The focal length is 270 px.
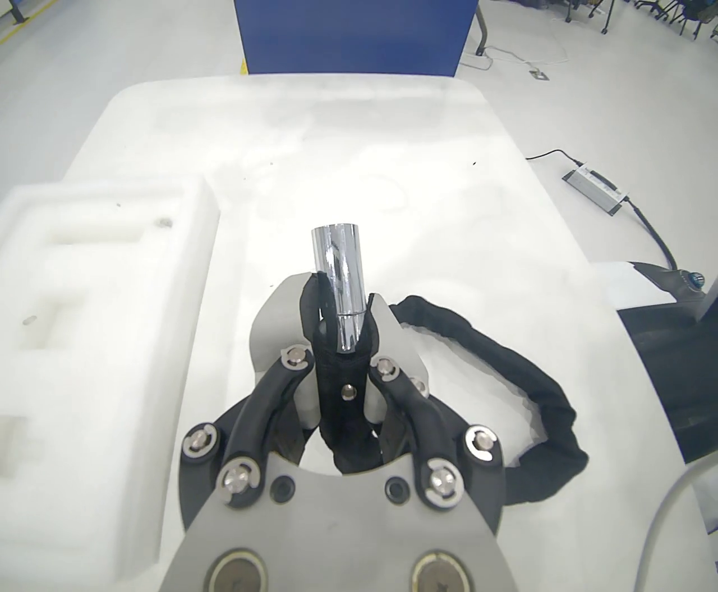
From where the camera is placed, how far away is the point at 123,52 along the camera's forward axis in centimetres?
167.0

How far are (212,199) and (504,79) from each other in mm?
2390

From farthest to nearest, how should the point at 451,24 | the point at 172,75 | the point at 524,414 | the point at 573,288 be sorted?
the point at 172,75 → the point at 451,24 → the point at 573,288 → the point at 524,414

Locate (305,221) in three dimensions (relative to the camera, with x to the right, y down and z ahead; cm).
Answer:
(-4.0, -8.5, 28.5)

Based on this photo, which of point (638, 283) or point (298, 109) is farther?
point (638, 283)

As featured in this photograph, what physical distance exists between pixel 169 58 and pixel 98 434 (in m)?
2.419

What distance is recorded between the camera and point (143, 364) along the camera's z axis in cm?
17.1

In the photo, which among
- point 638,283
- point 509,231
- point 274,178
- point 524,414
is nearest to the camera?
point 524,414

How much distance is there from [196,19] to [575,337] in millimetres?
3100

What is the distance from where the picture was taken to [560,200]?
1.220 meters

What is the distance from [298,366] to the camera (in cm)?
8.3

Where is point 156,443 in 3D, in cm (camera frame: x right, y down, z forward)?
(-11.8, 9.0, 16.4)

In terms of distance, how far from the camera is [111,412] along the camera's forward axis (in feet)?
0.535

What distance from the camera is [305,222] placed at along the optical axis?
11.19 inches

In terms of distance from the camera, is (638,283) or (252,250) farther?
(638,283)

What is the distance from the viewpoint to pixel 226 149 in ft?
1.098

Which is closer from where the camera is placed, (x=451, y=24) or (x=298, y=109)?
(x=298, y=109)

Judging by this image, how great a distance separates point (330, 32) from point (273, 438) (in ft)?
1.990

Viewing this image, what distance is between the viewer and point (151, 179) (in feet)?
0.813

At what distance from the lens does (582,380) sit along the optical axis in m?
0.219

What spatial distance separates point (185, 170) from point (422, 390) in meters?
0.363

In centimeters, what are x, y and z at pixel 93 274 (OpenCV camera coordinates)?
(-20.4, -2.2, 21.0)

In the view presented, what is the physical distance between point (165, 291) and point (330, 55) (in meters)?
0.514
